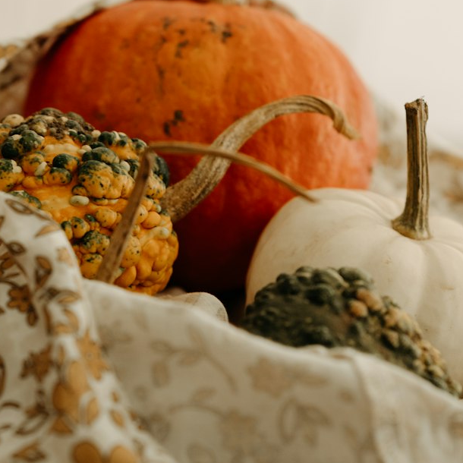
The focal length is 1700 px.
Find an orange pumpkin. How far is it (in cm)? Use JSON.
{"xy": [210, 87], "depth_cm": 81.4}
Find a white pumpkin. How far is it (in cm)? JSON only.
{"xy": [404, 262], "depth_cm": 71.1}
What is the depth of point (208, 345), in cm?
59.3
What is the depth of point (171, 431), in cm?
59.5
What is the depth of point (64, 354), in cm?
58.1
